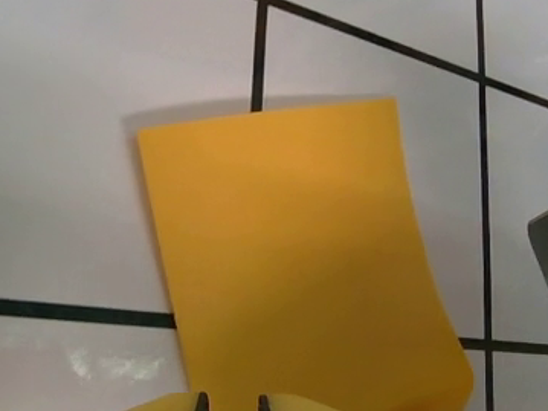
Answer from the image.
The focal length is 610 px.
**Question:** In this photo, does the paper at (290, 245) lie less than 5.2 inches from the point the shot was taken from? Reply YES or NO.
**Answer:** NO

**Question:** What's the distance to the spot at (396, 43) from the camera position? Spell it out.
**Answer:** nine inches

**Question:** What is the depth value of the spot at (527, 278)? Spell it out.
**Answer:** nine inches

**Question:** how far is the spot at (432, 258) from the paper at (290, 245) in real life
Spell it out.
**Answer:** two inches

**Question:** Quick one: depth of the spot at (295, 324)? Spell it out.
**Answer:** seven inches

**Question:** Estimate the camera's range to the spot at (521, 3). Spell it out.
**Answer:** ten inches

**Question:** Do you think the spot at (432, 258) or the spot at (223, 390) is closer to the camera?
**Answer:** the spot at (223, 390)

